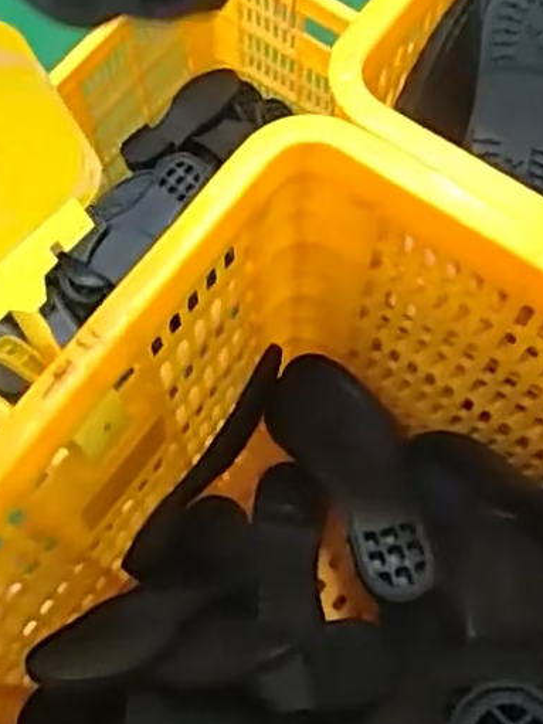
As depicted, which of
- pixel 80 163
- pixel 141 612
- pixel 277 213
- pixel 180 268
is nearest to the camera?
pixel 80 163

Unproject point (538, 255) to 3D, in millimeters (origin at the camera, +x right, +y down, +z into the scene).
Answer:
(135, -55, 472)

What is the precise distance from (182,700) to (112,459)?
6.83 inches

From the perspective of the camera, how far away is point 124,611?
2.179ft

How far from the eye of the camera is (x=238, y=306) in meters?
0.616

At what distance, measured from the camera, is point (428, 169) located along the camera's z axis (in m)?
0.492

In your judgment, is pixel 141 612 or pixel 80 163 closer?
pixel 80 163

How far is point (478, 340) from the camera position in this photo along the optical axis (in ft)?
1.940

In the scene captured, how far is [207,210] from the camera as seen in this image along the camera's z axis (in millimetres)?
488

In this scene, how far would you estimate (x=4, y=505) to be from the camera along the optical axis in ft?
1.505

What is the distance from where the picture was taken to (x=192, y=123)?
4.122 feet

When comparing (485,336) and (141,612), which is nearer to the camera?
(485,336)

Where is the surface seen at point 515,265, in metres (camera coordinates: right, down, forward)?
(0.128, -0.051, 0.486)

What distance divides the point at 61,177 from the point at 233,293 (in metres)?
0.181

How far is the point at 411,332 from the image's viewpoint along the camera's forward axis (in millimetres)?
650

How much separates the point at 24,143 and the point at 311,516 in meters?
0.450

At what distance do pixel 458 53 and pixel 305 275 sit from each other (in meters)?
0.181

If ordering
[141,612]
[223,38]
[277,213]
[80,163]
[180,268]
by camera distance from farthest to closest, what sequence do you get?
[223,38]
[141,612]
[277,213]
[180,268]
[80,163]

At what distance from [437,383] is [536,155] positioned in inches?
7.58

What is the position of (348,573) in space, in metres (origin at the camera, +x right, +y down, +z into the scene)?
(0.064, 0.177, 0.794)

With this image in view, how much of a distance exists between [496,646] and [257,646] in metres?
0.155

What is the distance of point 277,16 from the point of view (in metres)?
1.159

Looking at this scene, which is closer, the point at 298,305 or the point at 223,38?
the point at 298,305
